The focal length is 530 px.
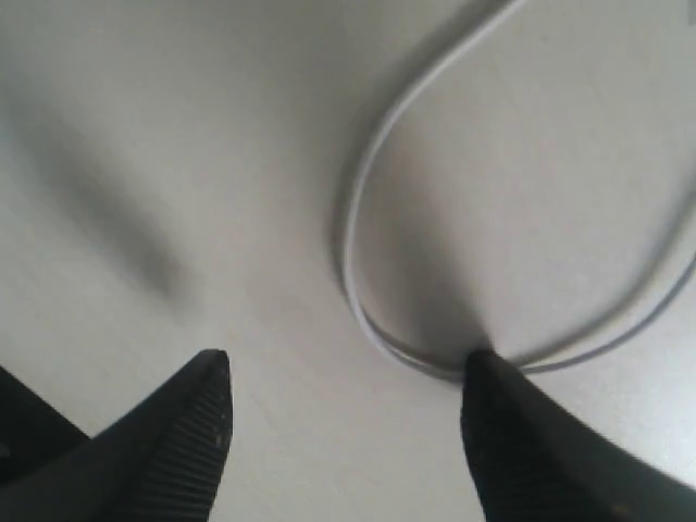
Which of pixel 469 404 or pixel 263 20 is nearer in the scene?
pixel 263 20

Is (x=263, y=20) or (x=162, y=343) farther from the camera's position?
(x=162, y=343)

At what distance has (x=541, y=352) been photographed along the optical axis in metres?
0.121

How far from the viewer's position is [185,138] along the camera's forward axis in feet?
0.359

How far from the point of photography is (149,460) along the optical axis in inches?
2.94

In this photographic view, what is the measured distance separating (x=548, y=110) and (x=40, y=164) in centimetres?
10.6

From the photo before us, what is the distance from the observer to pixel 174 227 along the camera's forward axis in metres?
0.122

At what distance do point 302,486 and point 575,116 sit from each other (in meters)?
0.131

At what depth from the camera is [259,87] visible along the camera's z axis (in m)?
0.101

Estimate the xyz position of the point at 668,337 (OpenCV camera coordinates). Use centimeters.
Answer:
(6.7, 2.0, 11.2)

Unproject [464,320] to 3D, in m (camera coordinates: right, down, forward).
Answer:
(0.026, 0.018, 0.120)

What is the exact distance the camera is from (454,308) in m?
0.118

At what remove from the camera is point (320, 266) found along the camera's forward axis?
120 millimetres

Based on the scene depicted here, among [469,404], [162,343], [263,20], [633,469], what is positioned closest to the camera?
[633,469]

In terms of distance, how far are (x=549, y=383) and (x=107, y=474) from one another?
95 mm

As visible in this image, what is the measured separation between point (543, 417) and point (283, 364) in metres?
0.070

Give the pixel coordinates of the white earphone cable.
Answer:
(353, 218)

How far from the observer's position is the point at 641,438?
0.128 metres
